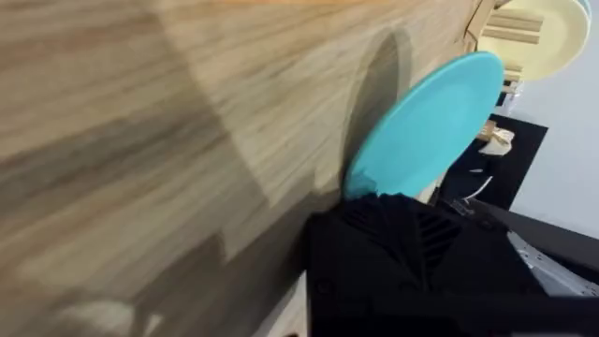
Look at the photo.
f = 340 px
Which is nearer to us in this shot, the spot at (x=527, y=37) or the spot at (x=353, y=183)?
A: the spot at (x=527, y=37)
B: the spot at (x=353, y=183)
Answer: B
i need the depth for the spot at (x=150, y=83)
A: 0.062 metres
B: 0.130 metres
C: 0.090 metres
Answer: A
I'd like to know which is nearer the camera: the spot at (x=560, y=111) or the spot at (x=341, y=152).
A: the spot at (x=560, y=111)
B: the spot at (x=341, y=152)
Answer: B
